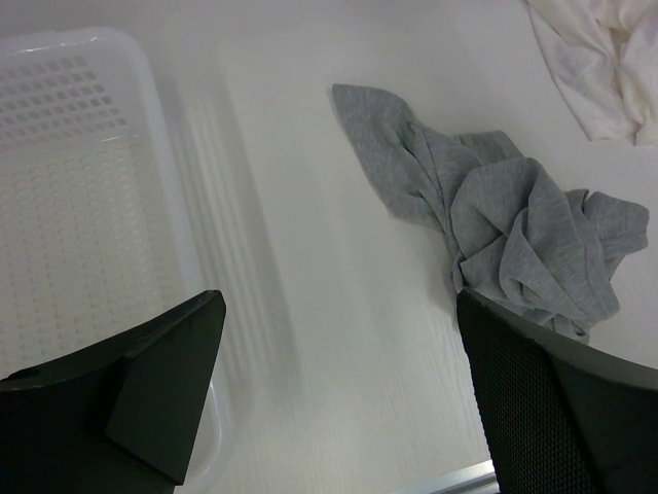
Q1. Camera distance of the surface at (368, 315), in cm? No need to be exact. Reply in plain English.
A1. The estimated depth of the surface at (368, 315) from the camera is 38 cm.

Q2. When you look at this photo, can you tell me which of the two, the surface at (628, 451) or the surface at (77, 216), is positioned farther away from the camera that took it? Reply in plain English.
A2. For the surface at (628, 451) versus the surface at (77, 216), the deeper object is the surface at (77, 216).

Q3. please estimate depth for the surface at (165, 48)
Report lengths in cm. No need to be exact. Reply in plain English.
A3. The surface at (165, 48) is at a depth of 42 cm.

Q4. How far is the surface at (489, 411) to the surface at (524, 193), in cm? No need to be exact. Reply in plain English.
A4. A string stretched from the surface at (489, 411) to the surface at (524, 193) would measure 26 cm.

